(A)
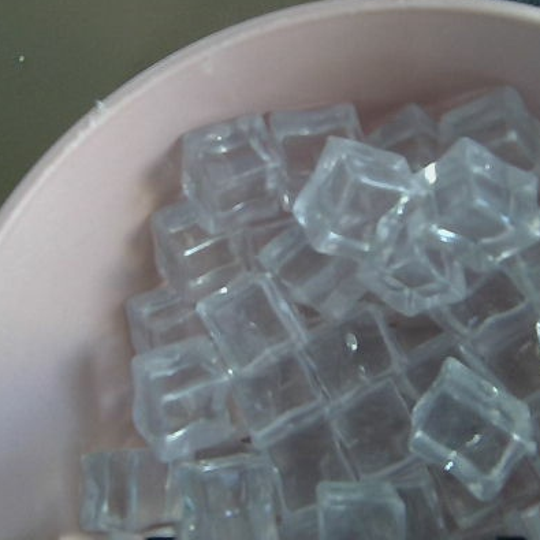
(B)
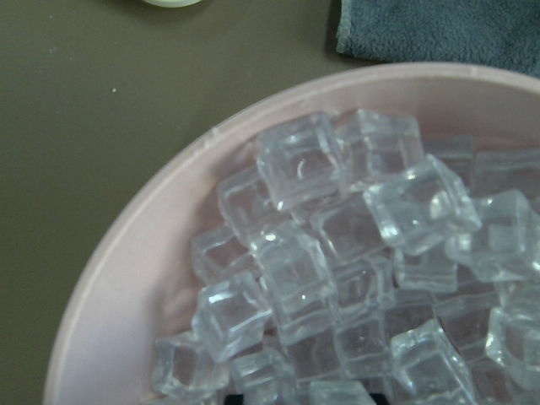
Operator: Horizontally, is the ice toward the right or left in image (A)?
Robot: right
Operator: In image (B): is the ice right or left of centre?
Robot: right
